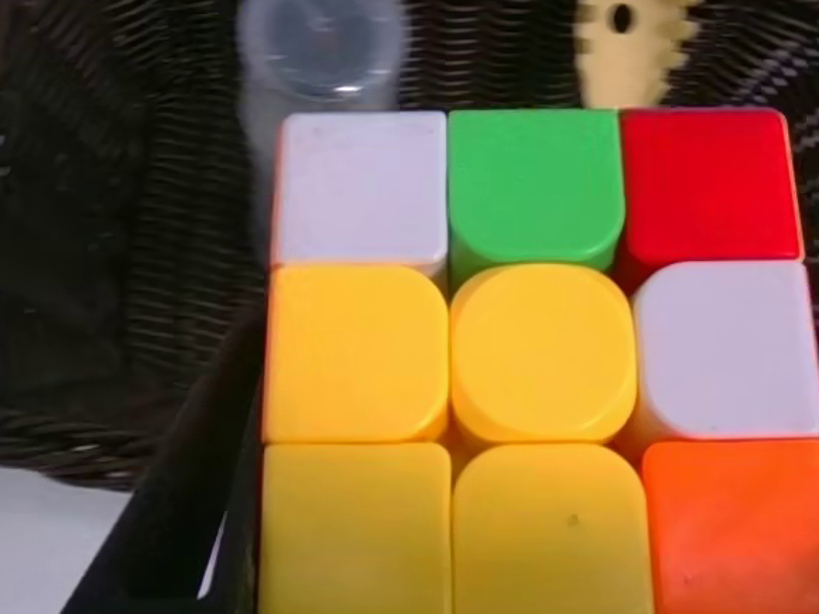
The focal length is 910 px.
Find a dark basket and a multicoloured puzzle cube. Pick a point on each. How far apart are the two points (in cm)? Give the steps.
Dark basket: at (84, 273), depth ~ 32.3 cm
Multicoloured puzzle cube: at (548, 466), depth ~ 9.6 cm
Gap in the image plane ~ 14.4 cm
Depth gap = 32.3 - 9.6 = 22.7 cm
Straight-line distance = sqrt(gap in the image plane**2 + depth gap**2) = sqrt(14.4**2 + 22.7**2) = 26.9 cm
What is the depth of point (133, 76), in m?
0.353
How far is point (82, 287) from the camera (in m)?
0.323
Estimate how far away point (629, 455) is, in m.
0.102
